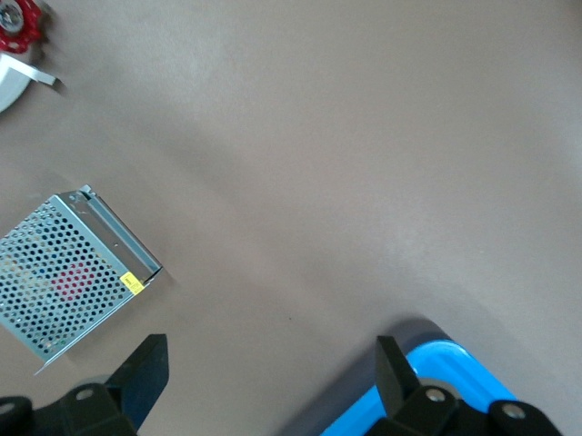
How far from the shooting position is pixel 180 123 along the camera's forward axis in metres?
0.298

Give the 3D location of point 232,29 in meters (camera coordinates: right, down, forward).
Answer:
(-0.050, -0.157, 0.286)

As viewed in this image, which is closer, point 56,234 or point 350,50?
point 56,234

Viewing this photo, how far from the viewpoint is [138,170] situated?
30.3 cm

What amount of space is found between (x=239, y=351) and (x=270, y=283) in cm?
7.6

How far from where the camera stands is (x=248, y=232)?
0.321 meters

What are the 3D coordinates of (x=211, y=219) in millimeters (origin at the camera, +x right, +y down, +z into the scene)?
(-74, -2, 316)

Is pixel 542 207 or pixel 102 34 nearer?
pixel 102 34

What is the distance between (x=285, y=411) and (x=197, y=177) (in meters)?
0.252

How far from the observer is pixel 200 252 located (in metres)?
0.321

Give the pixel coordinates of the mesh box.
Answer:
(68, 272)

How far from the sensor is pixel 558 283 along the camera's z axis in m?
0.353

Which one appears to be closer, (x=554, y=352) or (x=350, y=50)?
(x=350, y=50)

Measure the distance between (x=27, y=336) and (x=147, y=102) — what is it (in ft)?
0.717

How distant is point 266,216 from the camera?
0.319 meters

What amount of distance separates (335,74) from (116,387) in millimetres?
274

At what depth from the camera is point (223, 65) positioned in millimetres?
291

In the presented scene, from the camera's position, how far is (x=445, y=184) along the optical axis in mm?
324
